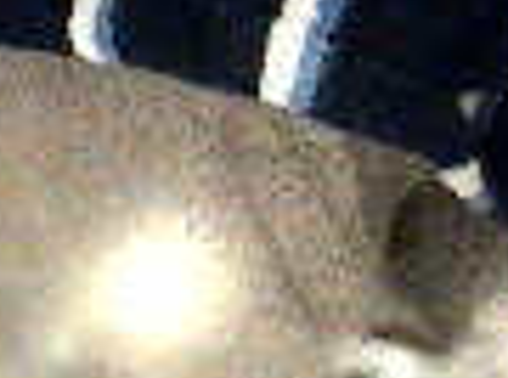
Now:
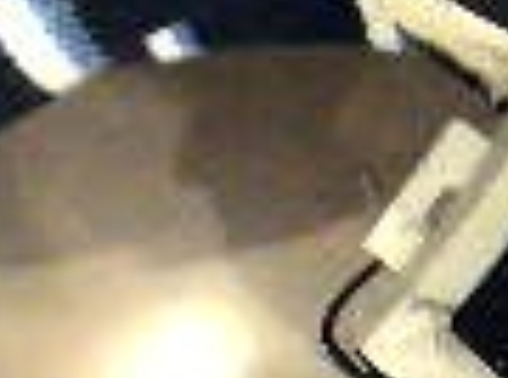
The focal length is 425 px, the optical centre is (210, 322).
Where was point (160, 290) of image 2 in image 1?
[190, 179]
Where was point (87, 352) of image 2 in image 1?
[43, 289]
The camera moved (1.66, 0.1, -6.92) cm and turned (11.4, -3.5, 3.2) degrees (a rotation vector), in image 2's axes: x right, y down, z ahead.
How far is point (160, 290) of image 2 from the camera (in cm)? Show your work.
Same point in image 1: (190, 179)
Lens distortion: small
Corrected for the turn = (190, 179) rotated by (-11.4, 3.5, -3.2) degrees = (211, 269)
Disparity in x = 211 - 160 = 51 px
Pixels from centre = 211 - 210 = 1 px
Depth = (focal length * move right - pixels from centre * move ahead) / disparity = (425 * 1.66 - 1 * (-6.92)) / 51 = (705.5 - (-6.92)) / 51 = 712.42 / 51 = 14.0 cm
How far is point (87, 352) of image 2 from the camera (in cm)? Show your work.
Same point in image 1: (43, 289)
Lens distortion: too large to triangulate
Depth ≈ 16.1 cm
